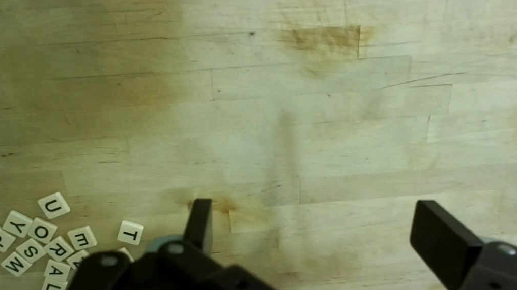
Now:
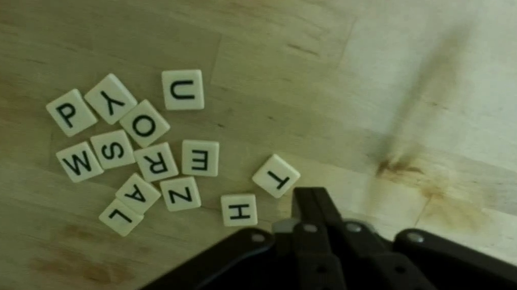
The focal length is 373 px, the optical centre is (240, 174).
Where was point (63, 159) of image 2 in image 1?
[6, 266]
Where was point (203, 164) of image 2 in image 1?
[84, 241]
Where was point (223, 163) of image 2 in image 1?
[97, 235]
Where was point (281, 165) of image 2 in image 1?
[129, 226]
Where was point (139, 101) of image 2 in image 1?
[33, 219]
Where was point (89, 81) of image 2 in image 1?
[2, 218]
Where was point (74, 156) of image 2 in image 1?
[11, 262]
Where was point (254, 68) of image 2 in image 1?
[87, 180]
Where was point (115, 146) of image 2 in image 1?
[31, 248]
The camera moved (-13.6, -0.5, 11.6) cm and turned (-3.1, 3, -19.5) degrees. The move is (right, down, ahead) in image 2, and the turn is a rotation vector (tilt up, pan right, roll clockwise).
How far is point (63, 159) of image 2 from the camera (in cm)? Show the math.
Same point in image 1: (6, 266)
Lens distortion: small
Without the rotation = (6, 266) rotated by (3.1, -3, 19.5) degrees = (-35, 159)
Shift in x = -35 − 63 = -98 px
Pixels from centre = -35 − 240 = -275 px
Depth = (focal length × move right − pixels from centre × move ahead) ÷ shift = (373 × (-13.6) − (-275) × 11.6) ÷ (-98) = (-5072.8 − (-3190)) ÷ (-98) = -1882.8 ÷ (-98) = 19.2 cm
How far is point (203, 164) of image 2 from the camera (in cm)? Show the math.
Same point in image 1: (84, 241)
Lens distortion: small
Without the rotation = (84, 241) rotated by (3.1, -3, 19.5) degrees = (51, 162)
Shift in x = 51 − 203 = -152 px
Pixels from centre = 51 − 240 = -189 px
Depth = (focal length × move right − pixels from centre × move ahead) ÷ shift = (373 × (-13.6) − (-189) × 11.6) ÷ (-152) = (-5072.8 − (-2192.4)) ÷ (-152) = -2880.4 ÷ (-152) = 18.9 cm
